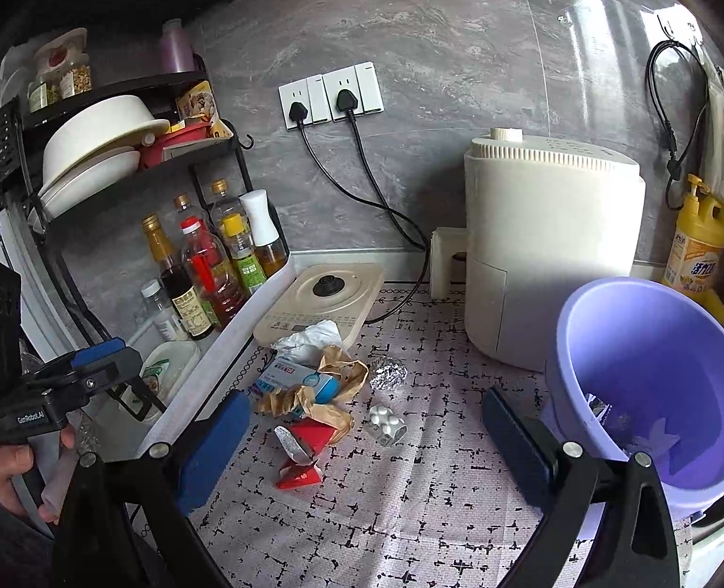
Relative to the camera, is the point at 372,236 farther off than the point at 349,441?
yes
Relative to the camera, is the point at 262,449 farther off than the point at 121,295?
no
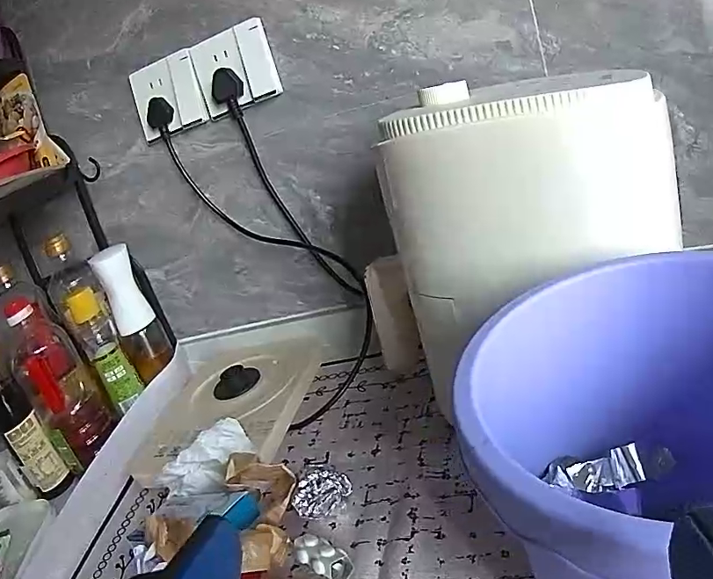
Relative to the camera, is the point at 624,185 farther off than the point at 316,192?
no
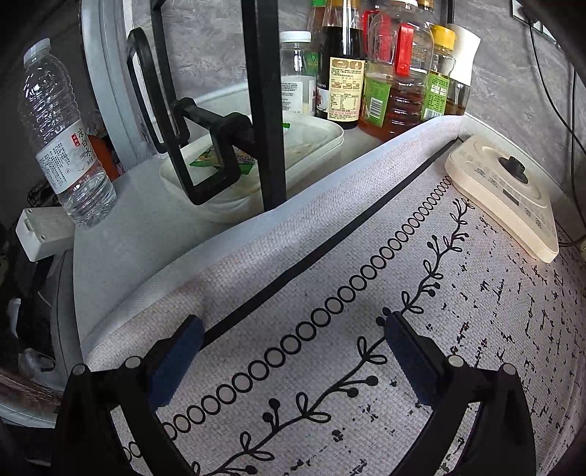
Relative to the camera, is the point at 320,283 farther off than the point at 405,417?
yes
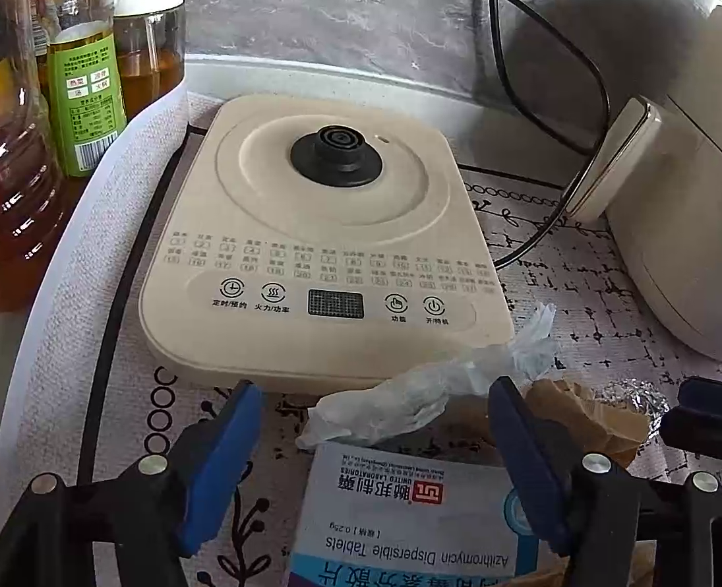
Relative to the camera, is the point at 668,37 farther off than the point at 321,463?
yes
